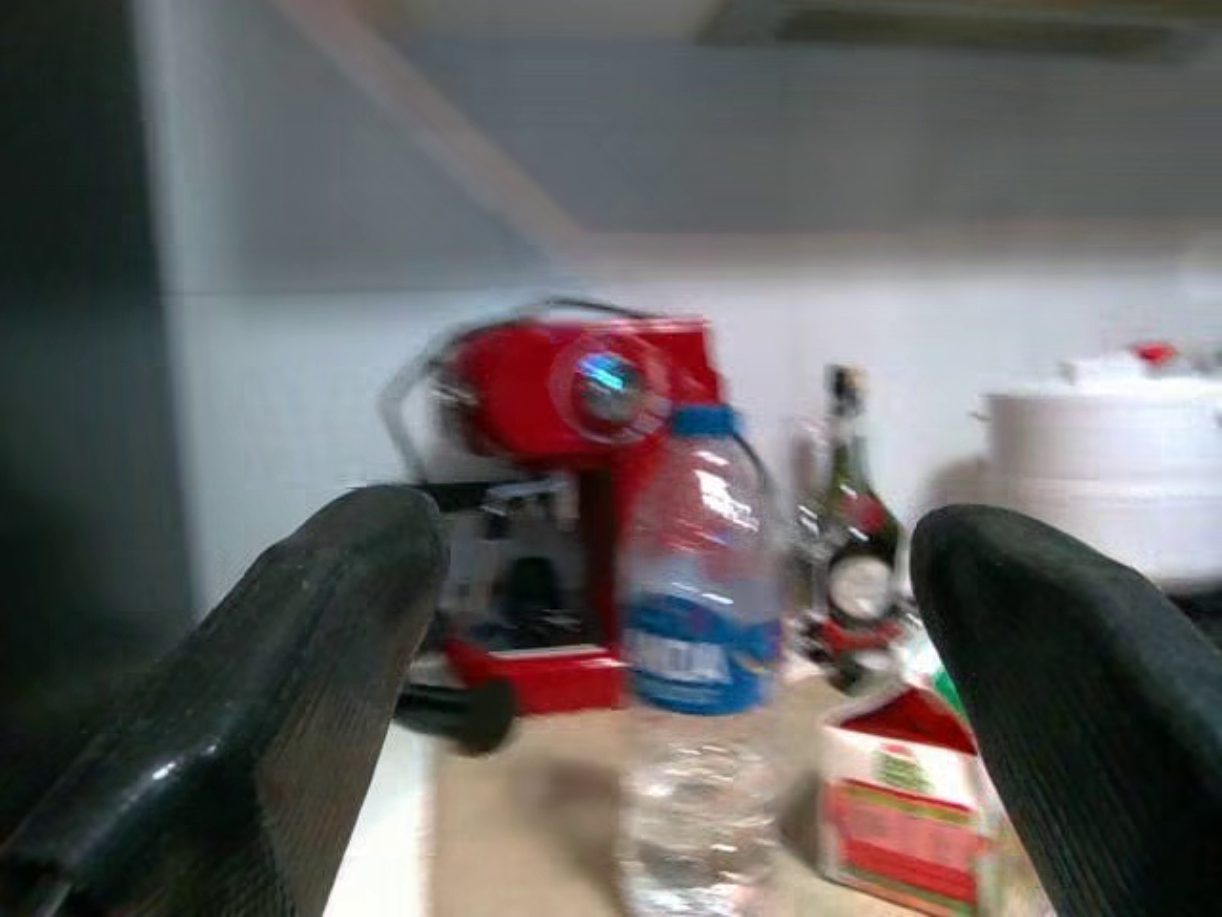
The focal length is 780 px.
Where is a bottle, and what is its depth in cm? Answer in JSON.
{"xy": [701, 591], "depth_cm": 28.6}
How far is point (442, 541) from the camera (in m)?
0.100
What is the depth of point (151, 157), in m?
0.646
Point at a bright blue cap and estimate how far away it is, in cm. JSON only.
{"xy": [694, 419], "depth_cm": 30.0}
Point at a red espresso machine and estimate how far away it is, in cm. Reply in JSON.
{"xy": [566, 400], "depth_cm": 53.5}
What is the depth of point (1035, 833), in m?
0.075
